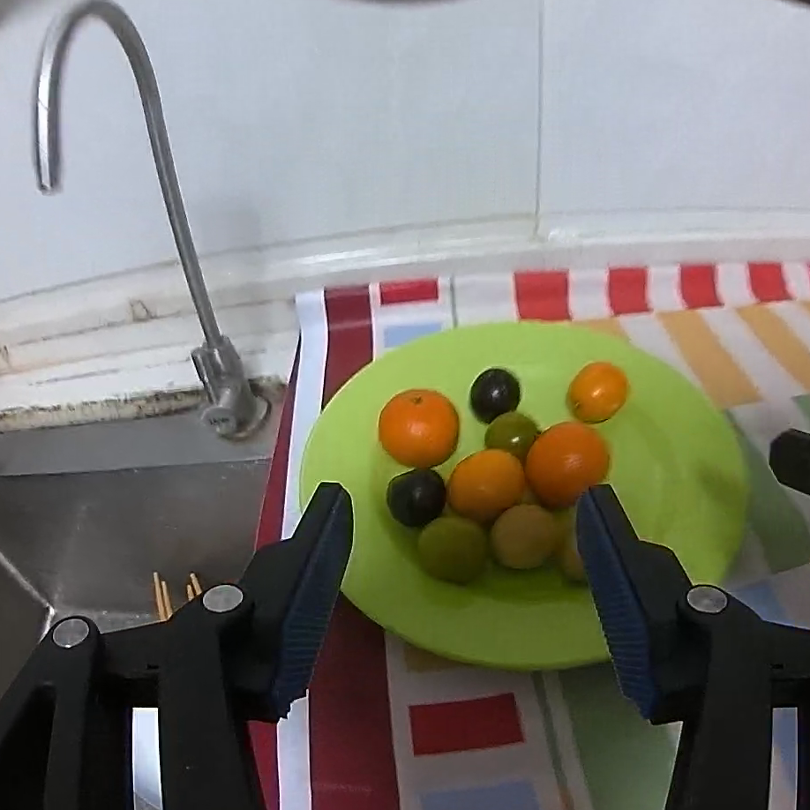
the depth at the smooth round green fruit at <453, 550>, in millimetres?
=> 214 millimetres
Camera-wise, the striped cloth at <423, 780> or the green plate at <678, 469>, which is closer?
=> the striped cloth
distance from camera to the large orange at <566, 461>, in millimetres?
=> 233 millimetres
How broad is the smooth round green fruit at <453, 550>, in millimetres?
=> 29 millimetres
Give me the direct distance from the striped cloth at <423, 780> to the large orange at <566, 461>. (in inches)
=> 5.8 inches
